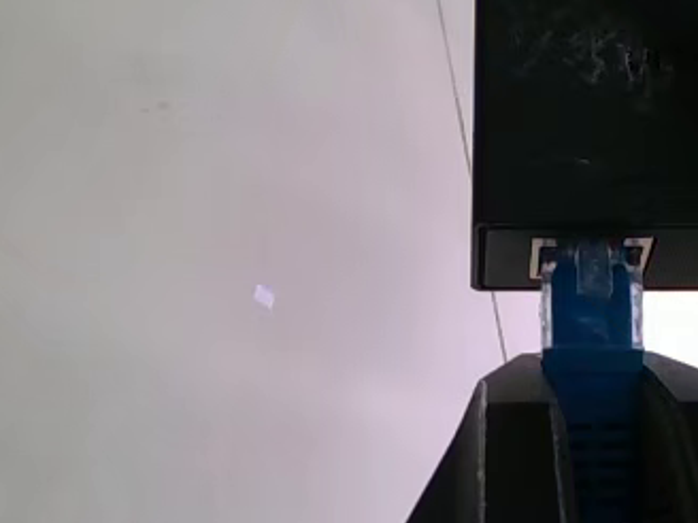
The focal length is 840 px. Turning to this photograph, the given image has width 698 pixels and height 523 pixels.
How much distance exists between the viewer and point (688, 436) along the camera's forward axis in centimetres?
7.1

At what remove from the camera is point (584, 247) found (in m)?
0.095

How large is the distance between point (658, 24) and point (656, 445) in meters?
0.053

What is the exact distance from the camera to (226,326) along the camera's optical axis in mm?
199

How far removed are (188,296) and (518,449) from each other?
0.134 m

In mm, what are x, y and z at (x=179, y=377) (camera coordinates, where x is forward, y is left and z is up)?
(182, 36, -25)

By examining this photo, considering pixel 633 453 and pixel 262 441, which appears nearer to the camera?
pixel 633 453

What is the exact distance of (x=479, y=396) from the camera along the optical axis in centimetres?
8.6

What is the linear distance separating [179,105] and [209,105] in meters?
0.011

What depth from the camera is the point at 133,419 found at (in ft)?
0.554

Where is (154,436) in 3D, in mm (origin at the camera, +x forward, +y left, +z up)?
(170, 38, -35)

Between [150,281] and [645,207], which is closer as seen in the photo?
[645,207]

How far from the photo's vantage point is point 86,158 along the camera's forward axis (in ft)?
0.639

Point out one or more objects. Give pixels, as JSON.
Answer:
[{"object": "blue cable", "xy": [594, 305]}]

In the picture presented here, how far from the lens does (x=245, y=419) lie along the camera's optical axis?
189mm

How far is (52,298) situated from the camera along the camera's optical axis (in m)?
0.170

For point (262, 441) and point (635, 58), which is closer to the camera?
point (635, 58)

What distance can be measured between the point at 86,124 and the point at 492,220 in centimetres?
13.1
